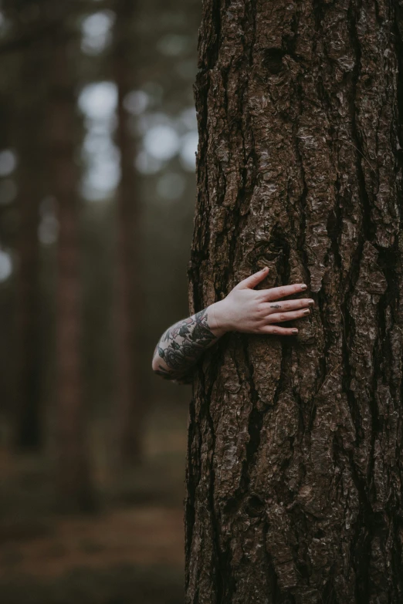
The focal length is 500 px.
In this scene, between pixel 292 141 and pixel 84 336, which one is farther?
pixel 84 336

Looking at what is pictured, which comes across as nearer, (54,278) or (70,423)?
(70,423)

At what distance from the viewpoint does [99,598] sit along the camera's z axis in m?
4.80

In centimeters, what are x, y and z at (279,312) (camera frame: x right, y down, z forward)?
(30, 4, 193)

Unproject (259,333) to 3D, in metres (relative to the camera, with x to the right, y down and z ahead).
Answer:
(0.23, 0.12, 1.97)

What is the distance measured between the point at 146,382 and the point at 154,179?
25.7ft

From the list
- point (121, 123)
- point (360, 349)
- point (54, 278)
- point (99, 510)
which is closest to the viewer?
point (360, 349)

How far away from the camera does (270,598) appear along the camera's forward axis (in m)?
1.89

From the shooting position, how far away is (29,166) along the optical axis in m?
12.4

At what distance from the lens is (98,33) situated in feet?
32.0

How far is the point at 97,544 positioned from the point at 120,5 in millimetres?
8331

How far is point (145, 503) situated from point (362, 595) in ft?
21.3

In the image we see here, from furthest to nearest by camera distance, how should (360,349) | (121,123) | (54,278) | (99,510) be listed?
(54,278) > (121,123) > (99,510) > (360,349)

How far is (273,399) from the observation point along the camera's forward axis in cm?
196

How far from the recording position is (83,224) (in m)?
19.2

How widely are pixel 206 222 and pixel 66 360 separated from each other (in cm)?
605

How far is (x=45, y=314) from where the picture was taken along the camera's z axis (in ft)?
64.1

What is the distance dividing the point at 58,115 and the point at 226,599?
25.1ft

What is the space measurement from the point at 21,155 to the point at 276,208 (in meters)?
12.1

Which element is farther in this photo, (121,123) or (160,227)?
(160,227)

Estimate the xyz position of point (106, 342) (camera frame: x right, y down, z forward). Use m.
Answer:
(-3.98, 1.72, 21.05)

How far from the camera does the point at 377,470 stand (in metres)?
1.93

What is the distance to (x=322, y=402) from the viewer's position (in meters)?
1.93
